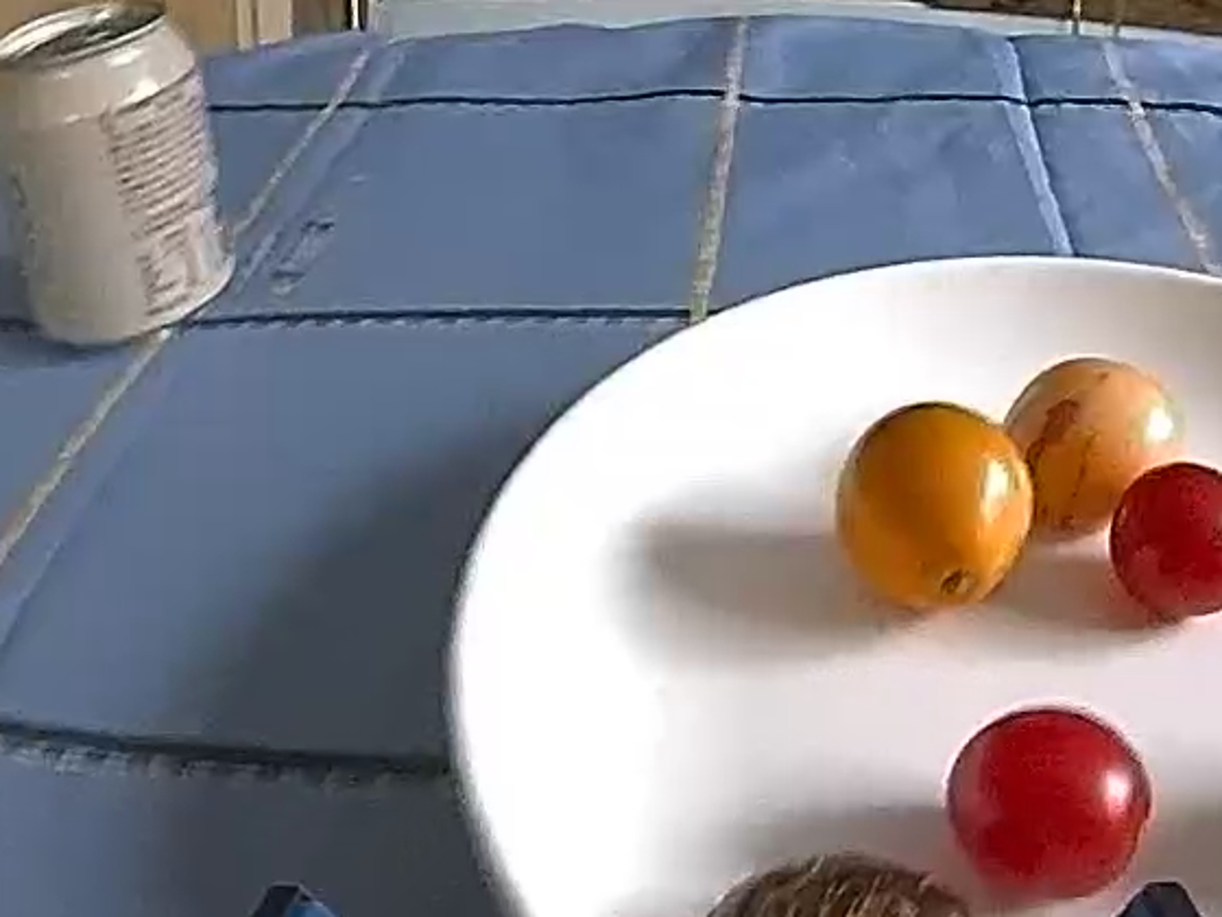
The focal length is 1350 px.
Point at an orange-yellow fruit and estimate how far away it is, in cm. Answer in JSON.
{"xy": [937, 485], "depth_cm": 23.9}
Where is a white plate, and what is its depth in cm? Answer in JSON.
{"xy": [681, 704], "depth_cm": 23.8}
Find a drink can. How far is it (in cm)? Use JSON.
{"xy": [99, 132], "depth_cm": 31.2}
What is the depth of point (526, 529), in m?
0.235
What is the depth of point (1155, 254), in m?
0.399
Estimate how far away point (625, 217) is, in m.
0.410
